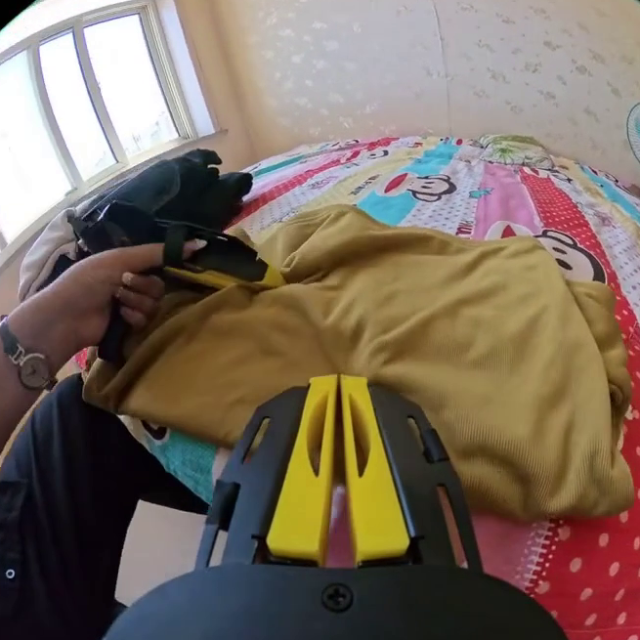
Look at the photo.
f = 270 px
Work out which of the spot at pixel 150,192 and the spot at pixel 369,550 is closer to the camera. The spot at pixel 369,550.
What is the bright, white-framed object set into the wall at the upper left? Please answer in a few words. A window.
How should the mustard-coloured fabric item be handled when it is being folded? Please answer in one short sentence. Grip it gently by its edges and smooth out the wrinkles as it is folded.
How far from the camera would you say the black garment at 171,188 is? 45.8 cm.
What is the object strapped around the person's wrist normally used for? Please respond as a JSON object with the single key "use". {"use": "telling the time"}
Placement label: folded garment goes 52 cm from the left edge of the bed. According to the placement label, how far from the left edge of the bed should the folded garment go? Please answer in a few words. 52 cm.
